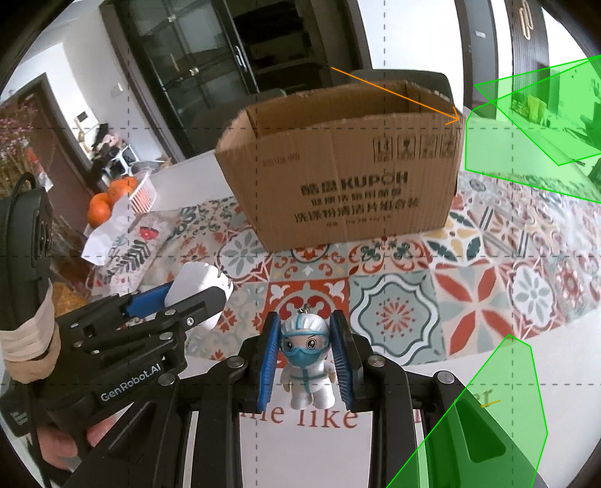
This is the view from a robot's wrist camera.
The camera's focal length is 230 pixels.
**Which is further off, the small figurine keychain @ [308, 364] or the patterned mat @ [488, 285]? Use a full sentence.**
Between the small figurine keychain @ [308, 364] and the patterned mat @ [488, 285], the greater distance from the camera belongs to the patterned mat.

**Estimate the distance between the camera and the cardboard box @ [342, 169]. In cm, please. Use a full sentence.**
The estimated depth of the cardboard box @ [342, 169] from the camera is 19.3 cm.

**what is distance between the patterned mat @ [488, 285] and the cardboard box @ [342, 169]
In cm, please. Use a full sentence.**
Between the patterned mat @ [488, 285] and the cardboard box @ [342, 169], the distance is 20.2 cm.

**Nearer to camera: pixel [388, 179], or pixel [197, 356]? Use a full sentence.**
Between pixel [388, 179] and pixel [197, 356], the one closer to the camera is pixel [388, 179].

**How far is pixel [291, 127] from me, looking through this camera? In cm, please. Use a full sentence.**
The camera sees pixel [291, 127] at a depth of 29.0 cm.

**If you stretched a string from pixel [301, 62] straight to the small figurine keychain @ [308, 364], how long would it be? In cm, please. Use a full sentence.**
In the real scene, pixel [301, 62] and the small figurine keychain @ [308, 364] are separated by 344.9 cm, point to point.

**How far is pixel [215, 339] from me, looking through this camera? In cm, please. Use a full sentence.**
The range from the camera to pixel [215, 339] is 24.2 cm.

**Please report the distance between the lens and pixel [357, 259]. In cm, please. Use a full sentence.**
The range from the camera to pixel [357, 259] is 26.1 cm.

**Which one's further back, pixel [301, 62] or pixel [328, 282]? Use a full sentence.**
In this photo, of pixel [301, 62] and pixel [328, 282], the more distant one is pixel [301, 62].

